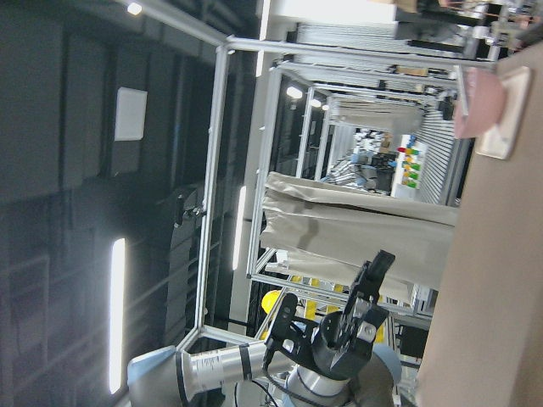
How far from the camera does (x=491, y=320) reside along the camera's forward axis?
0.866 meters

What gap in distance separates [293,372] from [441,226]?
139.6 centimetres

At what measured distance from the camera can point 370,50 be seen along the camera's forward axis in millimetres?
1325

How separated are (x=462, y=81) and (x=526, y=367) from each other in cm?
78.5

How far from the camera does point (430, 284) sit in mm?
1967

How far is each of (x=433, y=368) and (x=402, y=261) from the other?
0.725 meters

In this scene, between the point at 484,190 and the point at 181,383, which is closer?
the point at 181,383

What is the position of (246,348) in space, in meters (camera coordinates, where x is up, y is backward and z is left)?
(-0.354, -0.953, 0.063)

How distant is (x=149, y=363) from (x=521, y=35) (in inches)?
46.45

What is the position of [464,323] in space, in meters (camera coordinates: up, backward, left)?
(-0.331, -1.069, -0.524)

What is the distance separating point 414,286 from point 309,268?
61.4cm

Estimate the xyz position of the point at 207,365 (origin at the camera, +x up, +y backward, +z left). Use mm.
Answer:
(-386, -925, 154)

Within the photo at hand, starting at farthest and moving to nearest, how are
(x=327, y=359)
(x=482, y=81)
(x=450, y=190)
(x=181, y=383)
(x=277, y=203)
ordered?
(x=277, y=203) > (x=450, y=190) > (x=482, y=81) > (x=181, y=383) > (x=327, y=359)

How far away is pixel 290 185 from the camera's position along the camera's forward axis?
6.642 ft

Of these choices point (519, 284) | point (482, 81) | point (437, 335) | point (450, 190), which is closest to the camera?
point (519, 284)

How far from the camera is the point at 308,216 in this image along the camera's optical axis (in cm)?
201.5

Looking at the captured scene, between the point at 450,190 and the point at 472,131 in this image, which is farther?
the point at 450,190

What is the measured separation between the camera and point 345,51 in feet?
4.392

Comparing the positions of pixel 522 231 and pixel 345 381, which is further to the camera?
pixel 522 231

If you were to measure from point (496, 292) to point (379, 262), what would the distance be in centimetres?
45.1

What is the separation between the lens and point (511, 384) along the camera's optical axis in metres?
0.713

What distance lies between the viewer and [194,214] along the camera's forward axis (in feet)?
5.076

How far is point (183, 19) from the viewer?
42.88 inches
